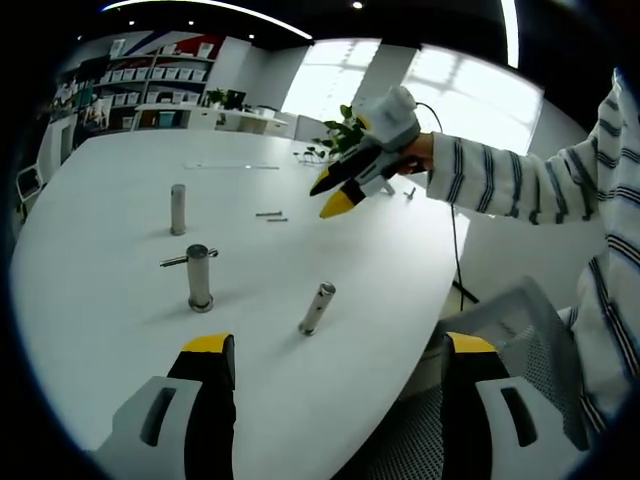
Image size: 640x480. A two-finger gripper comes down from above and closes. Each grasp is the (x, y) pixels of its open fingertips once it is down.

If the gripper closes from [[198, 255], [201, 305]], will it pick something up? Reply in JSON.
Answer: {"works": true}

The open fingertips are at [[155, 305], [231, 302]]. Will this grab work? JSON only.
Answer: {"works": false, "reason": "misses"}

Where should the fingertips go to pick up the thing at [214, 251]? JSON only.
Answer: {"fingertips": [[147, 268], [238, 281]]}

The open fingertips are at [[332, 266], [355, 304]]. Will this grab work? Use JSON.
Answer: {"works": false, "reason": "misses"}

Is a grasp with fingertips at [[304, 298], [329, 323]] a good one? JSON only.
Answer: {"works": true}

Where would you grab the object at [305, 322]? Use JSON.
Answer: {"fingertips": [[298, 301], [333, 319]]}

